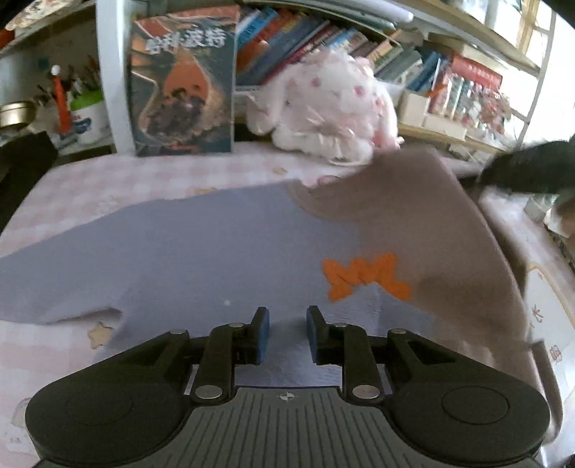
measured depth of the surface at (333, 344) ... 9.3cm
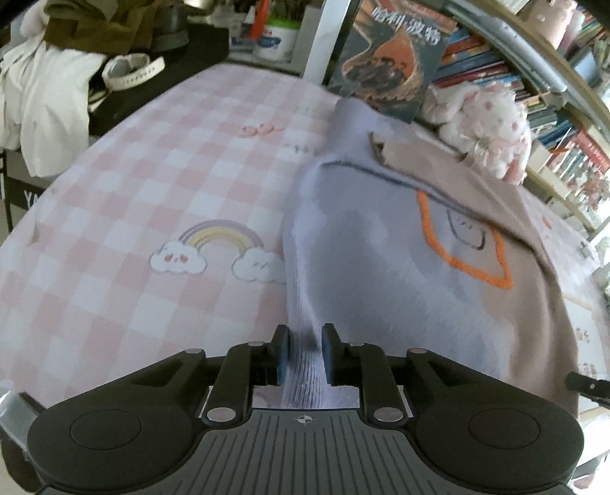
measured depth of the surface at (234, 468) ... 4.2cm
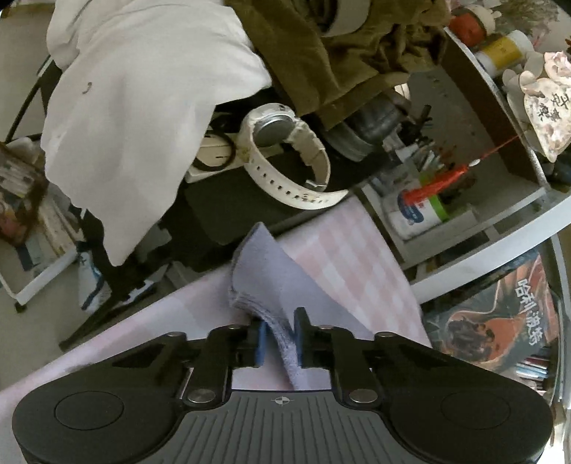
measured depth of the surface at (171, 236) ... 16.3cm
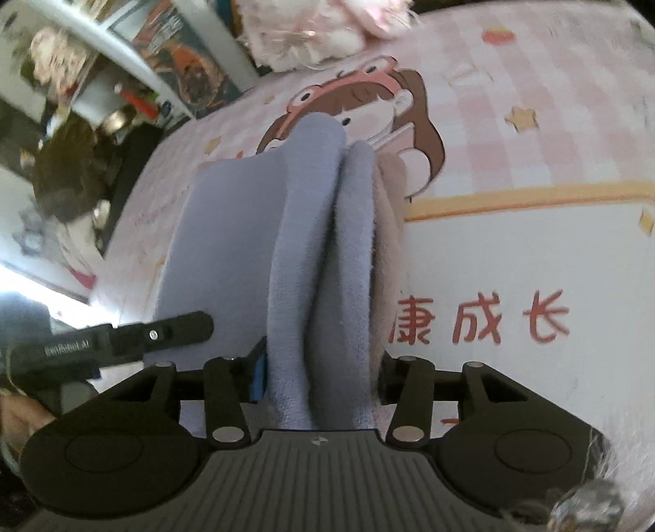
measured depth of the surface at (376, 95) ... 24.9cm
